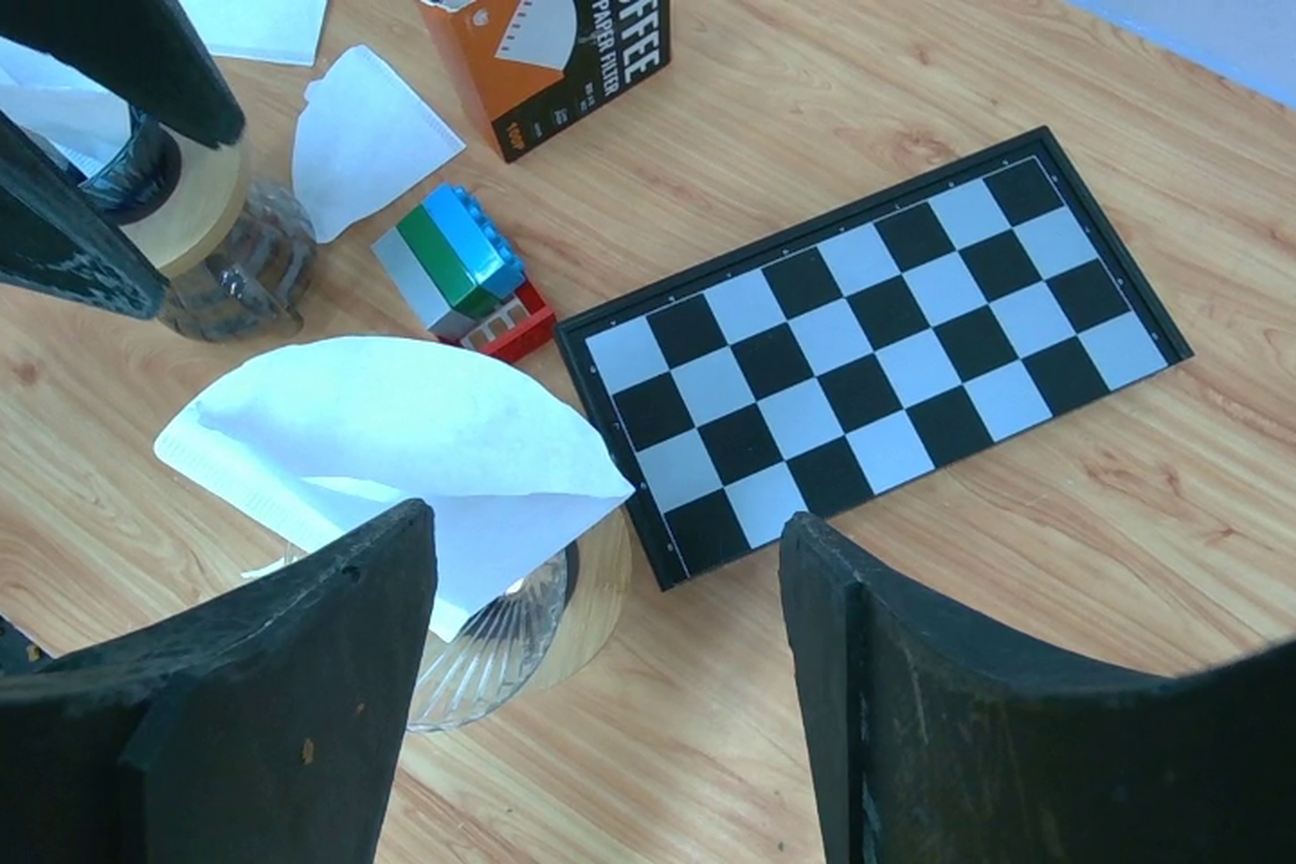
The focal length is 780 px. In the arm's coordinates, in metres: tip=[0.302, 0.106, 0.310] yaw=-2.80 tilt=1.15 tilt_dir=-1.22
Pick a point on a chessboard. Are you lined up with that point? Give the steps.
Chessboard: pixel (832, 360)
Where the gripper would land if lowered straight down: (630, 583)
Offset right in the image ≈ 0.108 m
Offset up in the image ≈ 0.127 m
Image right, in the arm's axes = (cos(yaw), sin(yaw)) = (cos(-2.80), sin(-2.80)) = (-0.942, -0.335)
Image up, in the arm's axes = (-sin(yaw), cos(yaw)) = (0.335, -0.942)
Move = offset right × image right + offset up × image up = 0.108 × (-0.942, -0.335) + 0.127 × (0.335, -0.942) = (-0.059, -0.156) m
Target = tip + move = (0.302, 0.106) + (-0.059, -0.156) = (0.243, -0.050) m
Distance to move = √((-0.059)² + (-0.156)²) = 0.167 m
Lined up (within 0.02 m)? 0.167 ≥ 0.02, so no
